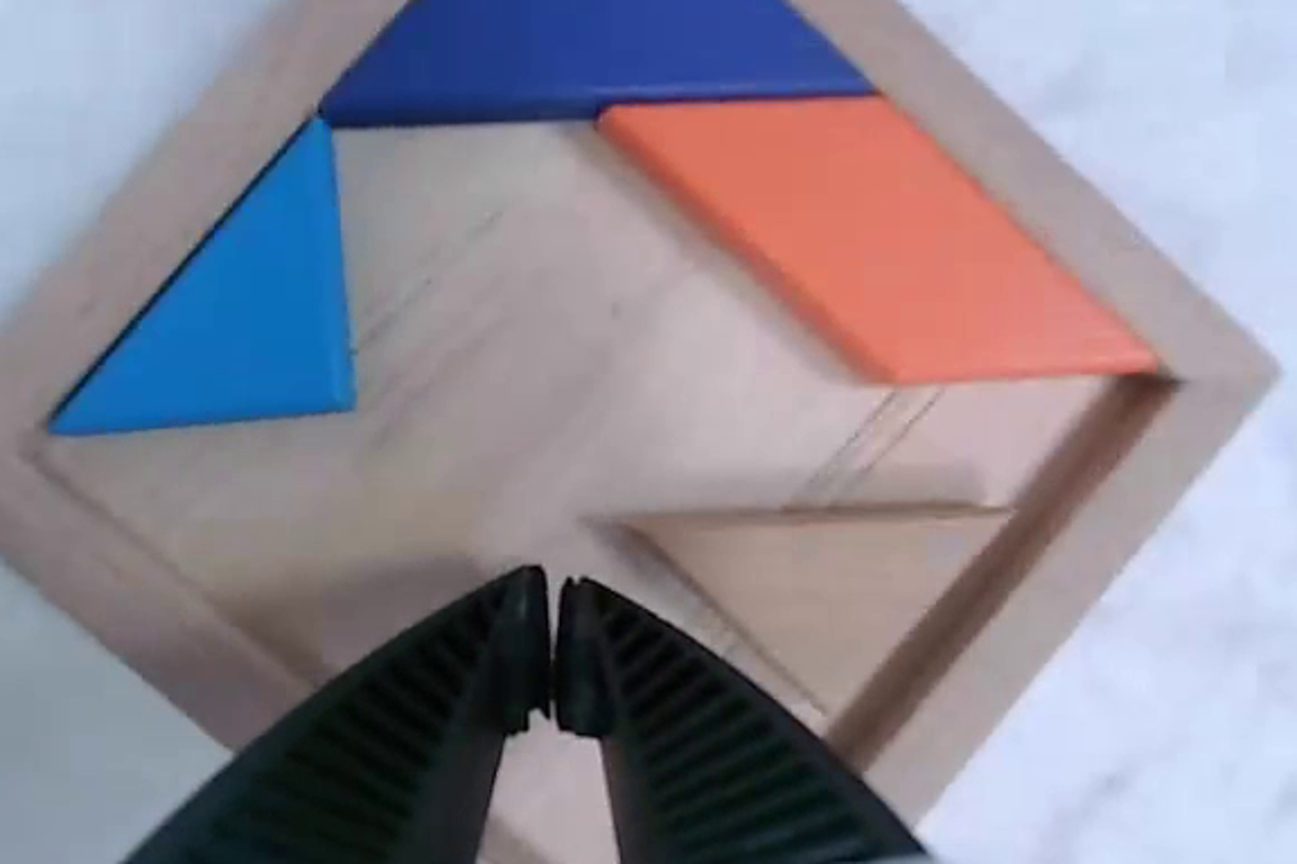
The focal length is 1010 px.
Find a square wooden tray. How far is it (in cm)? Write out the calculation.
Position in the image: (542, 310)
Opposite edges: (220, 79), (982, 739)
Apparent size = √((982 − 220)² + (739 − 79)²) = 1008 px
Real size ≈ 11.9 cm
Depth = focal length × real size ÷ apparent size = 1010 × 11.9 ÷ 1008 = 11.9 cm
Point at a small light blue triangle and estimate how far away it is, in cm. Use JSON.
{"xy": [242, 339], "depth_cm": 11.6}
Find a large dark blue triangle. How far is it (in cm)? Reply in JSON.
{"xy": [567, 12], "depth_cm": 11.8}
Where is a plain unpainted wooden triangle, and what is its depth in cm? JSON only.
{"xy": [828, 587], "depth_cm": 12.8}
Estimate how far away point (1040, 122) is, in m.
0.131
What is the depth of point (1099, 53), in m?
0.132
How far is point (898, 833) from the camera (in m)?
0.083
